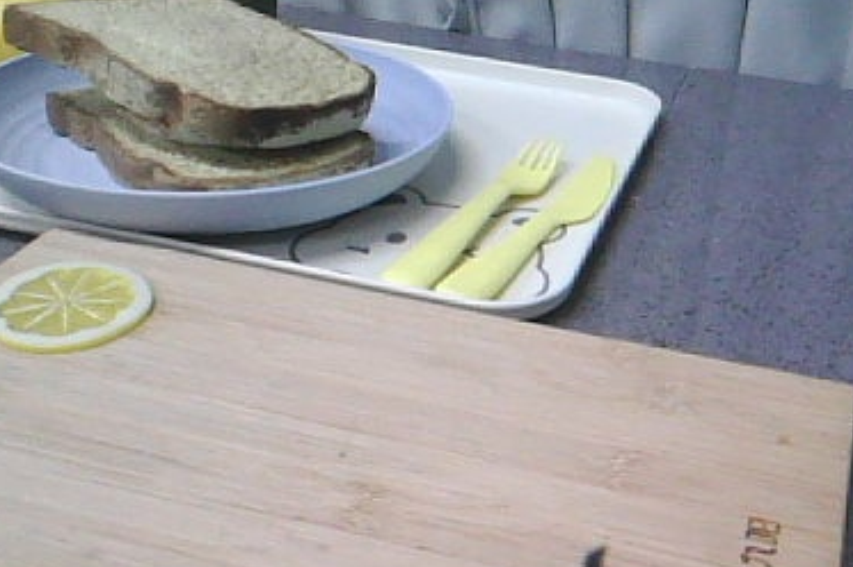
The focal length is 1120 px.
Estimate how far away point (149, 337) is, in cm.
40.8
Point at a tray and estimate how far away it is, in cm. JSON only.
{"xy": [506, 104], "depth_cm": 64.8}
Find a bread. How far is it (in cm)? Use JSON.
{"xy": [193, 60], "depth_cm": 49.2}
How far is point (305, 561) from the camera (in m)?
0.321
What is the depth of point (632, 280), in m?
0.499
